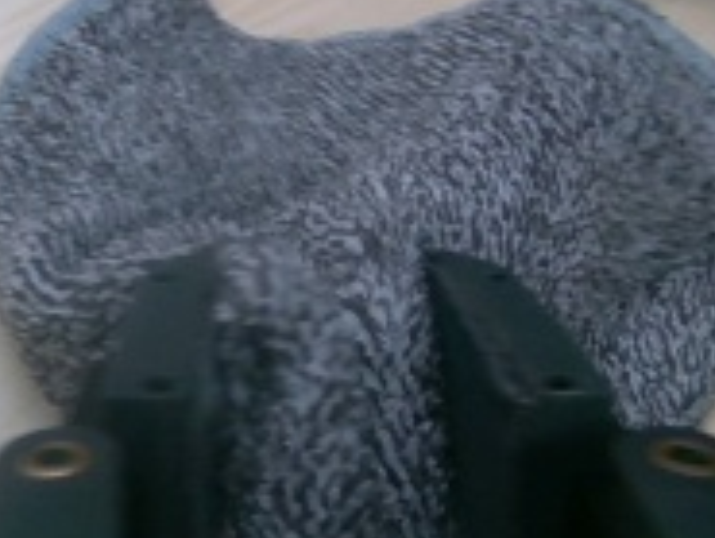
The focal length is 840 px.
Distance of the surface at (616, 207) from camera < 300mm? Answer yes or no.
yes
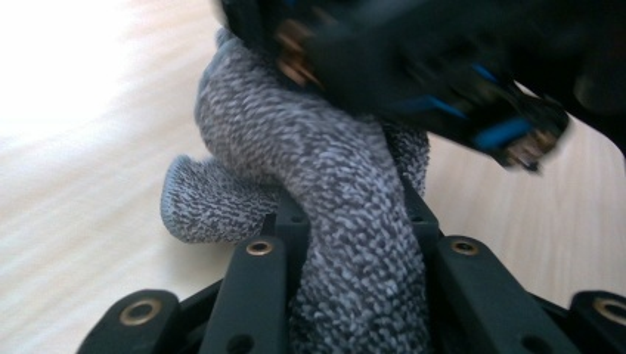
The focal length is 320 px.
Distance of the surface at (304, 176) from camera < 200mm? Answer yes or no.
yes
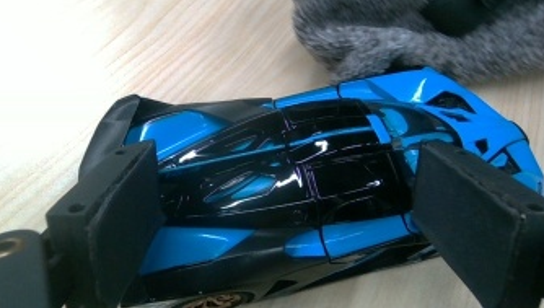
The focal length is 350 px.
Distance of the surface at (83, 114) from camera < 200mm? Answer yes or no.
yes
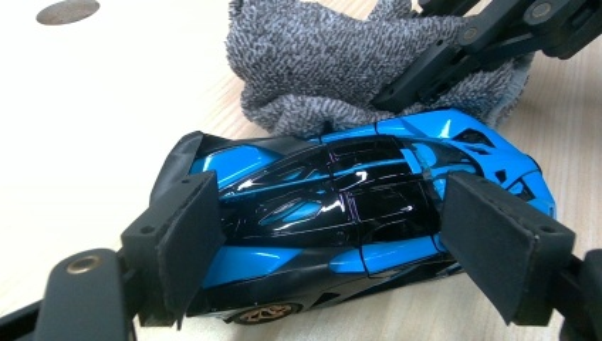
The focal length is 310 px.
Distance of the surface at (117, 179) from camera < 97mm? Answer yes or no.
no
